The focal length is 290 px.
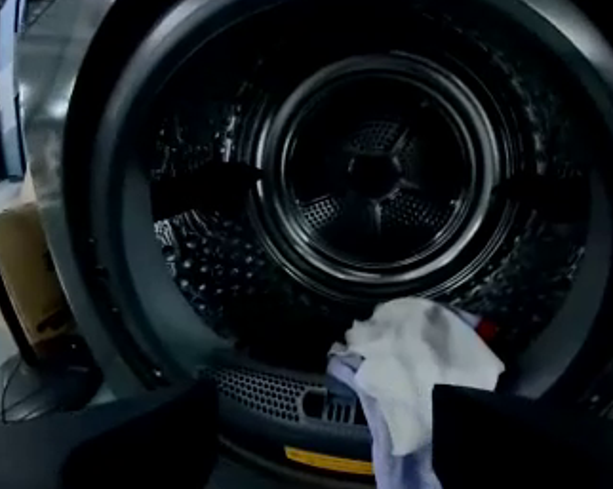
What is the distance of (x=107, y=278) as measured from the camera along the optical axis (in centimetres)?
23.6

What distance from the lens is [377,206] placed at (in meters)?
0.605

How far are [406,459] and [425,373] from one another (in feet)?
0.251

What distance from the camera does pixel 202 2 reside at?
0.129 m

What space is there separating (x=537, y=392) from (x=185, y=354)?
1.079ft

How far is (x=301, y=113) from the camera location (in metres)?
0.580

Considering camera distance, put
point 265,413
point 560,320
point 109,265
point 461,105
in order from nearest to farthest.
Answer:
point 560,320, point 109,265, point 265,413, point 461,105

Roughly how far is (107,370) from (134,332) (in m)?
0.101

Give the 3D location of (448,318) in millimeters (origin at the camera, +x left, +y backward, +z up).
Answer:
(-147, -273, -77)

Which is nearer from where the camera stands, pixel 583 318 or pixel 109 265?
pixel 583 318

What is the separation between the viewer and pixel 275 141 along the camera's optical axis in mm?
598

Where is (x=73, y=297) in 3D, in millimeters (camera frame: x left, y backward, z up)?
(252, -261, -56)

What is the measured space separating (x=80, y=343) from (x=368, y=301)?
0.915m

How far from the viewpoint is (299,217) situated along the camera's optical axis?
66.2cm

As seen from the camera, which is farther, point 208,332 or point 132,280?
point 208,332

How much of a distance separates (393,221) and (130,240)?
507 millimetres

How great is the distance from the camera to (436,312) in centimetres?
28.2

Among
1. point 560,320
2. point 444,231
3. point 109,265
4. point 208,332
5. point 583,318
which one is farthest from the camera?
point 444,231

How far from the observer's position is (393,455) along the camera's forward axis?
0.200m

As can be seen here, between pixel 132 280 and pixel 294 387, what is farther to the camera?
pixel 294 387

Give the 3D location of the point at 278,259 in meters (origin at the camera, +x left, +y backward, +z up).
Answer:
(0.063, -0.652, -0.035)

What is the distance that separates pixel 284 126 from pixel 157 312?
18.38 inches

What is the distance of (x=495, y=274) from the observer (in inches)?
18.74
